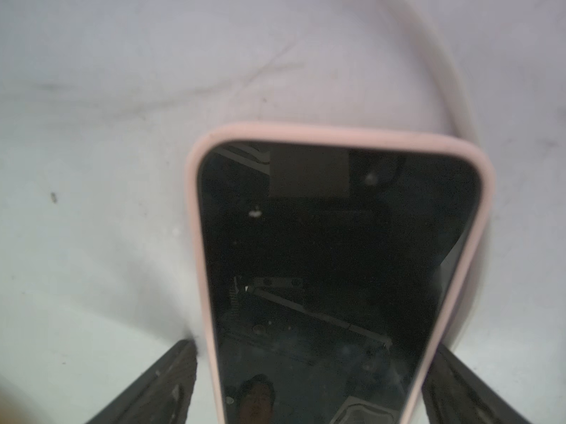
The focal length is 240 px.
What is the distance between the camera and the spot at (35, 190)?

2.8 in.

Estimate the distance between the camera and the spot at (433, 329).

3.0 in.

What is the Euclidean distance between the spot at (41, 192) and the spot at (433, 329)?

4.9 in.

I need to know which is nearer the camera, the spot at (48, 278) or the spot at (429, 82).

The spot at (429, 82).

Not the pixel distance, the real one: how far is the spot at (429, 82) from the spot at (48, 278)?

5.0 in.

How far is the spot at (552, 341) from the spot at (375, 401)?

2.8 in.

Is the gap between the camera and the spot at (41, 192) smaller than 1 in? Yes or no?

No.

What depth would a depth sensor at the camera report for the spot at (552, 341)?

3.4 in.

